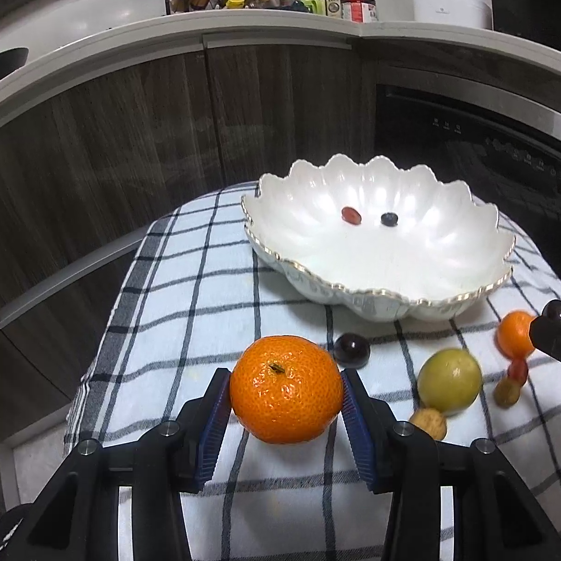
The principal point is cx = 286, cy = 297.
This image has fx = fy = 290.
in camera coordinates (x right, y down, z forward), what is the position of the blueberry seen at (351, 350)? use millimetres.
Answer: (49, 34, 203)
What is the camera-relative position of the mandarin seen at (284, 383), in millimetres, with the axes x right, y down, z forward?
Answer: (0, 28, 96)
